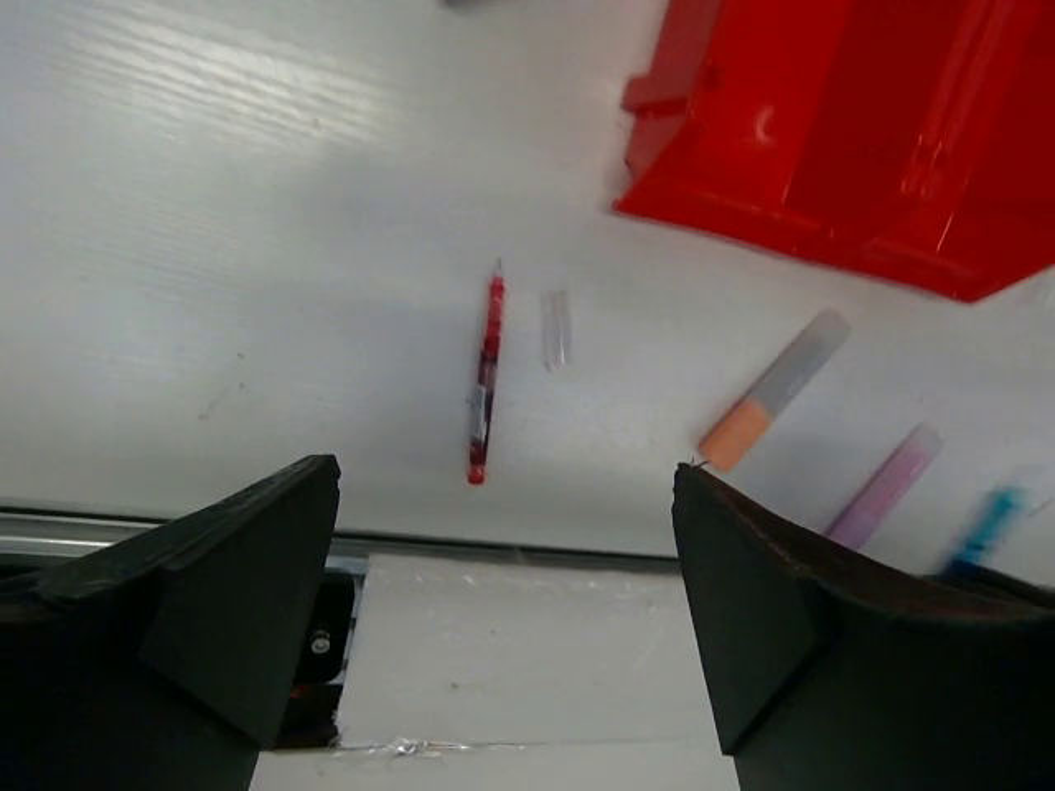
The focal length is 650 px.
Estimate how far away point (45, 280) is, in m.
0.28
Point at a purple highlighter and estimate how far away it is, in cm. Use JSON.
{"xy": [859, 519], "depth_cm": 44.8}
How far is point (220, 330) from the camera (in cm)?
30.3
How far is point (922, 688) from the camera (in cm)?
5.5
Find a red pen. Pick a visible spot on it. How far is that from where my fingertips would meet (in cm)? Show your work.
Where the fingertips would meet: pixel (501, 473), depth ~ 14.9 cm
Red pen: pixel (497, 292), depth ~ 33.0 cm
Forward = object depth - fingertip depth = 33.0 - 14.9 = 18.1 cm
Right of the fingertips ~ -0.9 cm
Down from the fingertips ~ -7.2 cm
Distance = sqrt(forward**2 + right**2 + down**2) = sqrt(18.1**2 + (-0.9)**2 + (-7.2)**2) = 19.5 cm
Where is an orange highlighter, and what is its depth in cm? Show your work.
Pixel: (826, 333)
Opposite edges: (709, 462), (843, 316)
Apparent span = sqrt((843 - 709)**2 + (462 - 316)**2) = 198 px
Actual span ~ 12.2 cm
Distance from the camera = focal length * actual span / apparent span = 650 * 12.2 / 198 = 40.1 cm
